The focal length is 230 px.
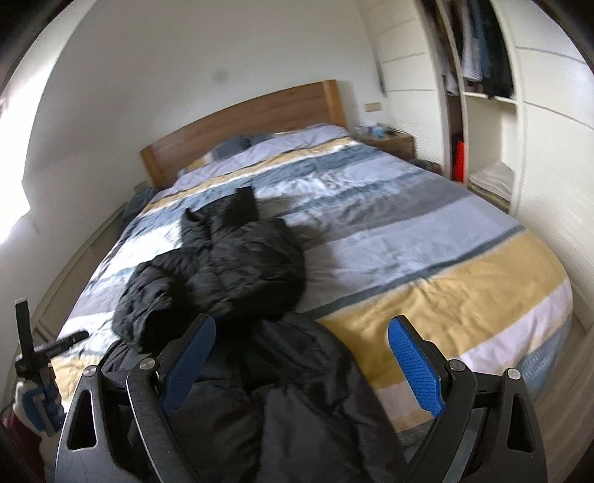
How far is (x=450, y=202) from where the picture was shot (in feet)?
1.761

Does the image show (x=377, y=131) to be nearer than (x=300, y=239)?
No

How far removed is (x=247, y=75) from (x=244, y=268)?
1.866m

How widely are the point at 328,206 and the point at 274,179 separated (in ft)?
1.621

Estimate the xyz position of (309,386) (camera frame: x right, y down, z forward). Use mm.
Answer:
(9, 163, 249)

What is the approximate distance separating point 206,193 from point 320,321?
114.2cm

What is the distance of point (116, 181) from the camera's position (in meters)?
1.647

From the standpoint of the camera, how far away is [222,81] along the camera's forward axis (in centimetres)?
143.5

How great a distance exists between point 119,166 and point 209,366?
7.667 ft

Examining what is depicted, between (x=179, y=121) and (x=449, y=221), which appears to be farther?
(x=179, y=121)

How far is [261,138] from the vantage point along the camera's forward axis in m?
1.675

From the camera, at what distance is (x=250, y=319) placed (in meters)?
0.354

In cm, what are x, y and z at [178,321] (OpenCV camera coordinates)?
(-20.8, 11.4, 33.3)

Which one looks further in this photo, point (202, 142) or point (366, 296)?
point (202, 142)

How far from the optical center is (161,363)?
0.068 m

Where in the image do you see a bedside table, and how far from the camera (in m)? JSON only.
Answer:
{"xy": [389, 143], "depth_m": 1.606}

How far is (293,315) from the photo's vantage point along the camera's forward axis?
0.362 metres

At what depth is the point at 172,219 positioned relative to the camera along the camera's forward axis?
1051 mm
